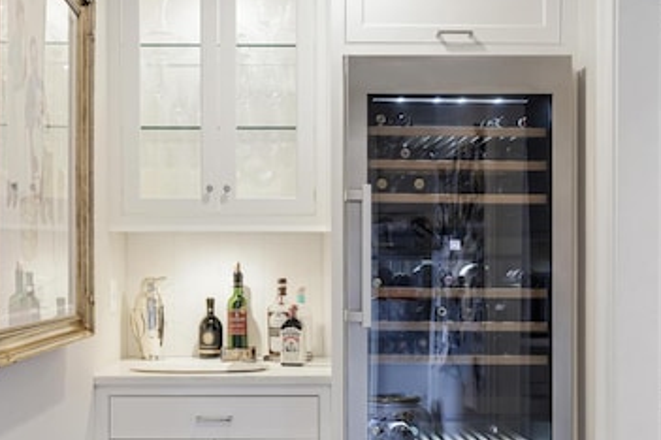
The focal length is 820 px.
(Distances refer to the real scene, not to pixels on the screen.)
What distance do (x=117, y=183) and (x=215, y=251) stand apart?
0.51 meters

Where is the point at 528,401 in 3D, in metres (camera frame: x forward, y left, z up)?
(2.66, -0.64, -0.59)

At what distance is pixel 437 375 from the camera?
2691 mm

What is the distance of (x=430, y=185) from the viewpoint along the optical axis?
2709mm

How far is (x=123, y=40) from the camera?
9.86ft

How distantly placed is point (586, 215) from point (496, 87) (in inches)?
19.5

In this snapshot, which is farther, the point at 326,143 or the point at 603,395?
the point at 326,143

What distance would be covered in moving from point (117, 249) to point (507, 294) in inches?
58.2

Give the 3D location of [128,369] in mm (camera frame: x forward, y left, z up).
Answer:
(2871, 717, -533)

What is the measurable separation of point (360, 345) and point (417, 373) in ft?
0.74

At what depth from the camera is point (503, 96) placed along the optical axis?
268 cm

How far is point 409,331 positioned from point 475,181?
1.77 ft

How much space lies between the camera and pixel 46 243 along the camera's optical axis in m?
1.99

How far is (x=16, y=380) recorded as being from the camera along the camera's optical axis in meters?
1.86

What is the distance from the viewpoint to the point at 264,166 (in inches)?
119

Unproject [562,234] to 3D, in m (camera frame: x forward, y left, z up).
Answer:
(2.61, -0.73, -0.05)

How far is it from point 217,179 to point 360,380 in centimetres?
92

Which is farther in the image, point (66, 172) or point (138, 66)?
point (138, 66)

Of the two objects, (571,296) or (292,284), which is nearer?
(571,296)

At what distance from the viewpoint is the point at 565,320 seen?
2598mm

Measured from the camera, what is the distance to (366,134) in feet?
8.68

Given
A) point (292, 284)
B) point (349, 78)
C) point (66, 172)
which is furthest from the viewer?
point (292, 284)

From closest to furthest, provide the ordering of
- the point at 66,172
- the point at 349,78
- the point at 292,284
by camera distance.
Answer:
1. the point at 66,172
2. the point at 349,78
3. the point at 292,284
